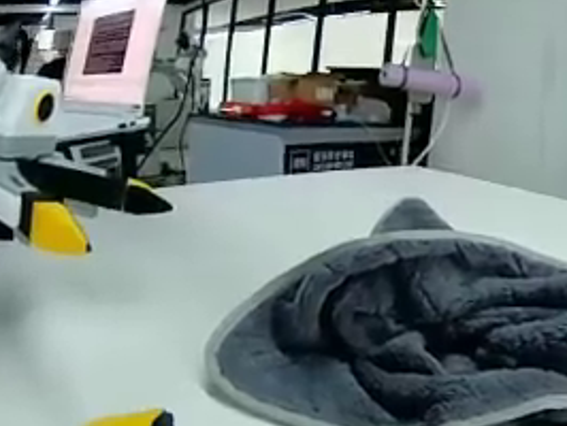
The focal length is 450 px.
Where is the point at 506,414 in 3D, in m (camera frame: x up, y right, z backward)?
(-0.103, 0.104, -0.186)

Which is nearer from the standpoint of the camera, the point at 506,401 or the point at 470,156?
the point at 506,401

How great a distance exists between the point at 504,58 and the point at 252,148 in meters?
1.585

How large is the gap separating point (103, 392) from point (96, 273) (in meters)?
0.203

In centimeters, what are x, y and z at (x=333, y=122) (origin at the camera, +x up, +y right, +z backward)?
(51.0, 27.3, -249.6)

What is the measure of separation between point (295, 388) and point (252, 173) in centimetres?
235.4

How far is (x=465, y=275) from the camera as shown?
27.3cm

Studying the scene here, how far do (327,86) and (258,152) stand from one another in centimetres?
57.2

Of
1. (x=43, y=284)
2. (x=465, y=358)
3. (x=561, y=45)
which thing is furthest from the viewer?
(x=561, y=45)

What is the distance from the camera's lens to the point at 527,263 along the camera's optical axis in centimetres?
27.2

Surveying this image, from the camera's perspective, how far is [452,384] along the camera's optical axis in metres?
0.213

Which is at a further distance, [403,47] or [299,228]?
[403,47]

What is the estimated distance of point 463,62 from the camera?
254.4 centimetres

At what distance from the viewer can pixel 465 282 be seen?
0.888 ft

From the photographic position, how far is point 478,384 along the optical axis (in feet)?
0.677

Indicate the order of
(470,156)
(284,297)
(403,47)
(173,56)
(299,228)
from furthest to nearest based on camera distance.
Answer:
(173,56)
(403,47)
(470,156)
(299,228)
(284,297)

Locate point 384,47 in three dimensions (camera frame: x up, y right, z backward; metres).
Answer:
(1.479, 0.842, -3.739)

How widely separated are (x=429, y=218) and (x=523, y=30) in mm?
2436

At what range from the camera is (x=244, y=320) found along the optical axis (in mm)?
303

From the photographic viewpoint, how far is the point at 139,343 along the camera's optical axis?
327 millimetres

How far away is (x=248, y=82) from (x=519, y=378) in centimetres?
295.8

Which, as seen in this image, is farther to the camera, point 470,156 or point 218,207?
point 470,156

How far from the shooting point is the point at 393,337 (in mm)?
274
